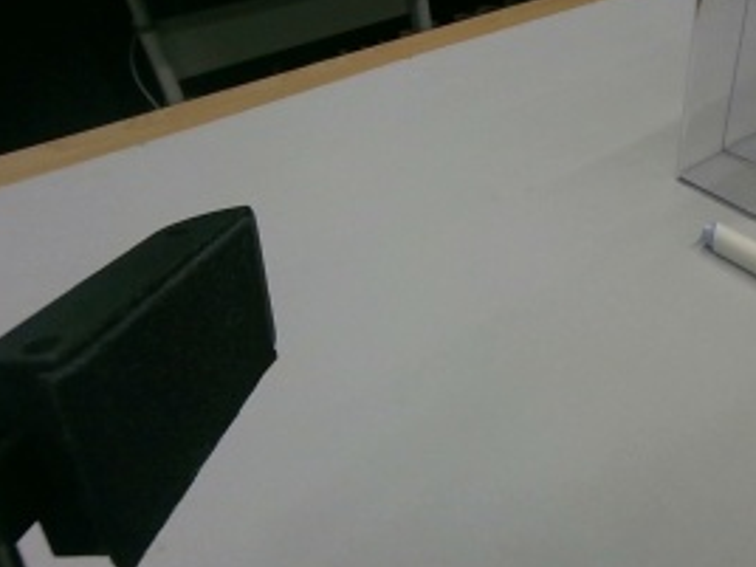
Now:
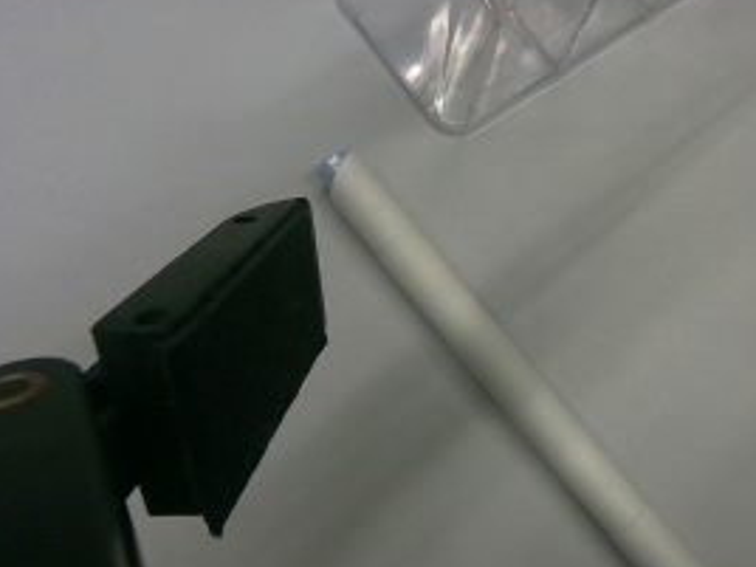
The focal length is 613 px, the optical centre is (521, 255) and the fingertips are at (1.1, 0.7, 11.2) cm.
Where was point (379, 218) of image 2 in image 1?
[748, 241]
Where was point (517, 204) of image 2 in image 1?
out of view
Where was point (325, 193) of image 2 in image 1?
[707, 247]
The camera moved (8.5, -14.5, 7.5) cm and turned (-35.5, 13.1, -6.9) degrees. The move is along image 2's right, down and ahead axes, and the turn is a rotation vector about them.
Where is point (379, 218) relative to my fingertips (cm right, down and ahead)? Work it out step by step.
In image 1: (748, 241)
Lens distortion: small
Corrected for the turn = (748, 241) rotated by (35.5, -13.1, 6.9) degrees = (653, -161)
Disparity in y = -161 - 218 = -379 px
Pixels from centre = -161 - 255 = -416 px
Depth = (focal length * move down - pixels from centre * move ahead) / disparity = (613 * (-14.5) - (-416) * 7.5) / (-379) = (-8888.5 - (-3120)) / (-379) = -5768.5 / (-379) = 15.2 cm
Right of the camera = (x - centre x) * depth / focal length = (379 - 521) * 15.2 / 613 = -3.5 cm
Down from the camera = (y - centre y) * depth / focal length = (218 - 255) * 15.2 / 613 = -0.9 cm
Offset = (right, down, depth) - fingertips = (-3.5, -0.9, 15.2) - (1.1, 0.7, 11.2) = (-4.6, -1.6, 4.0) cm
If I closed now, would that point be between the fingertips? no
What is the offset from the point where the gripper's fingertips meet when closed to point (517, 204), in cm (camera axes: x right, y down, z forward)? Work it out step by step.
In image 1: out of view, so can't triangulate
Depth: about 17.5 cm
Right of the camera = (x - centre x) * depth / focal length = (517 - 521) * 17.5 / 613 = -0.1 cm
Down from the camera = (y - centre y) * depth / focal length = (204 - 255) * 17.5 / 613 = -1.5 cm
Offset = (right, down, depth) - fingertips = (-0.1, -1.5, 17.5) - (1.1, 0.7, 11.2) = (-1.2, -2.2, 6.3) cm
If I closed now, would that point be between the fingertips? no
